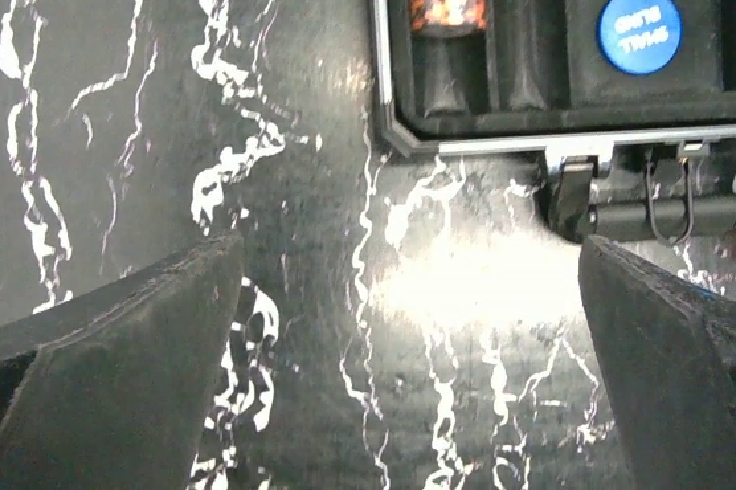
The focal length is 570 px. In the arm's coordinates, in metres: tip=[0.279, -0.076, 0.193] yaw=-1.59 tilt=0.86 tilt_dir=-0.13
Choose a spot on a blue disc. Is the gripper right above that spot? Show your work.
Blue disc: at (640, 20)
Where the gripper would land: (374, 200)
Gap right in the image ≈ 0.151 m
Gap up in the image ≈ 0.103 m
Image right, in the arm's axes = (cos(yaw), sin(yaw)) = (cos(-1.59), sin(-1.59)) = (-0.019, -1.000)
Image up, in the arm's axes = (-sin(yaw), cos(yaw)) = (1.000, -0.019)
Move = gap right × image right + gap up × image up = 0.151 × (-0.019, -1.000) + 0.103 × (1.000, -0.019) = (0.100, -0.153) m
New position = tip + move = (0.279, -0.076) + (0.100, -0.153) = (0.379, -0.229) m
Length of the move = √(0.100² + (-0.153)²) = 0.183 m
Lined up (within 0.02 m)? 0.183 ≥ 0.02, so no
